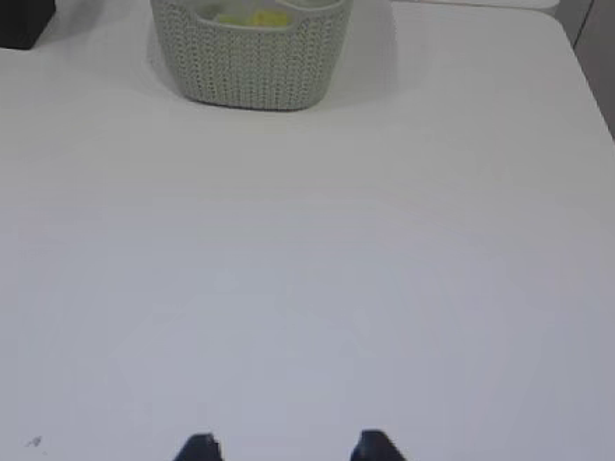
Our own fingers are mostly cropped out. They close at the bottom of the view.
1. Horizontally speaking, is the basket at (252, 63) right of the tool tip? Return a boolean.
false
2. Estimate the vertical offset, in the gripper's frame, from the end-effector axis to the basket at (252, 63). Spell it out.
up: three centimetres
